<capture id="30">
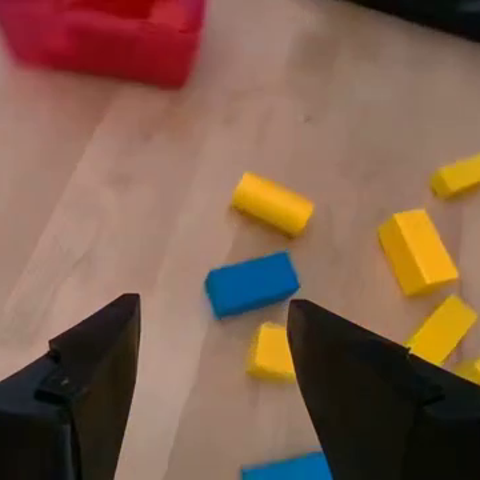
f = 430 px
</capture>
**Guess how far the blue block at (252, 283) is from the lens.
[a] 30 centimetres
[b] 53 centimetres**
a

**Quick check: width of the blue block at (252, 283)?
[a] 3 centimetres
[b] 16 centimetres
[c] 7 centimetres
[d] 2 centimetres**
a

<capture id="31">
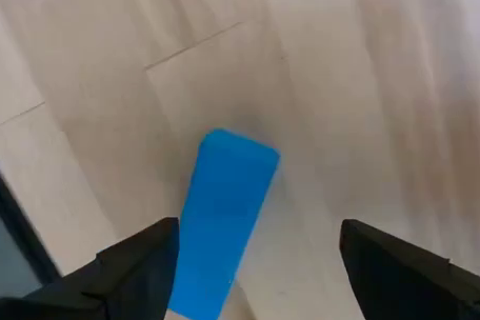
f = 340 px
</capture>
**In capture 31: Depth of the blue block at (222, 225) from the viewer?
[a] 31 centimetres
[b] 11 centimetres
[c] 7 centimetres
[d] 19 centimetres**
b

